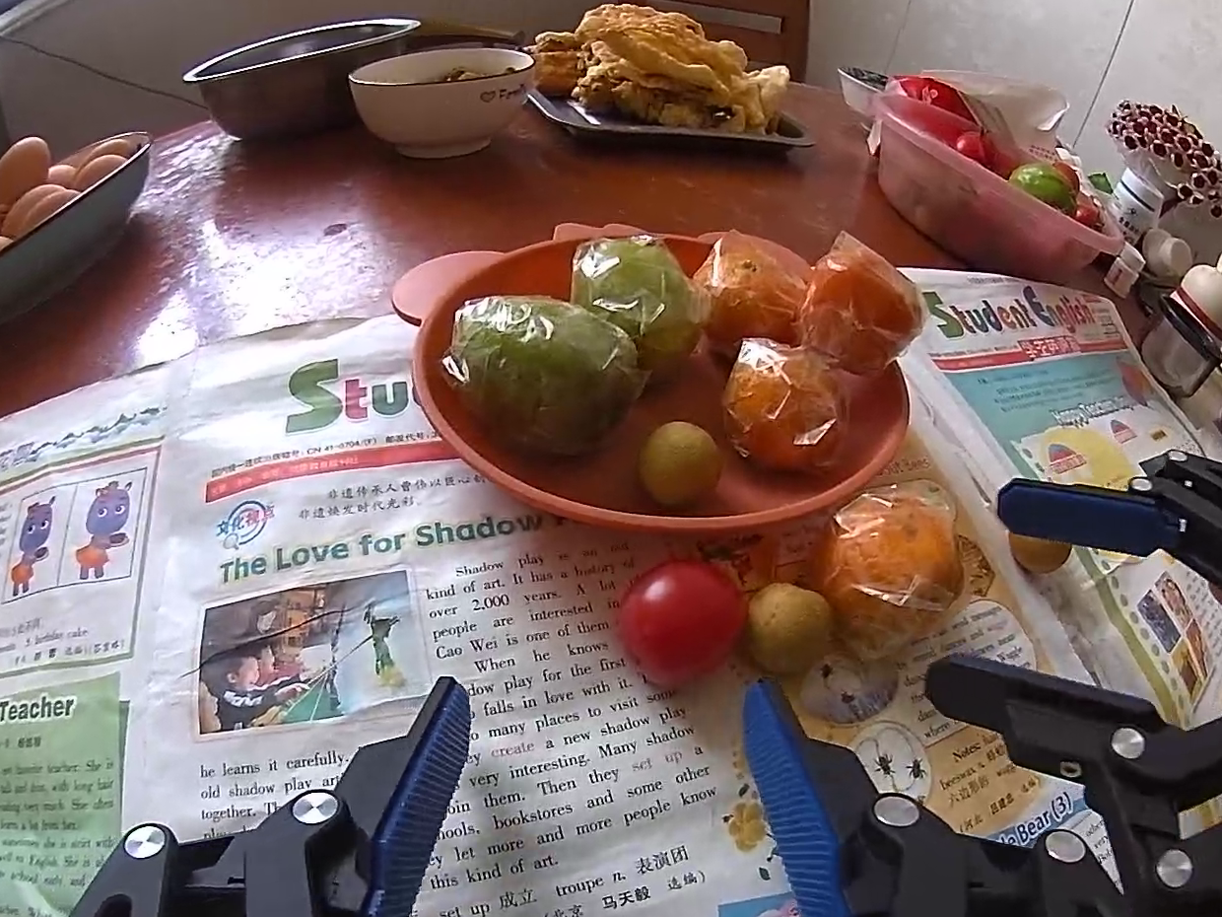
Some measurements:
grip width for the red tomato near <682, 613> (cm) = 3
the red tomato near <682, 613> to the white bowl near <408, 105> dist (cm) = 30
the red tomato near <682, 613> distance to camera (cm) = 13
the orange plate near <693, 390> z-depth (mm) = 191
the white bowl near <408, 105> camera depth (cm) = 25
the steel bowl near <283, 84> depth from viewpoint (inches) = 10
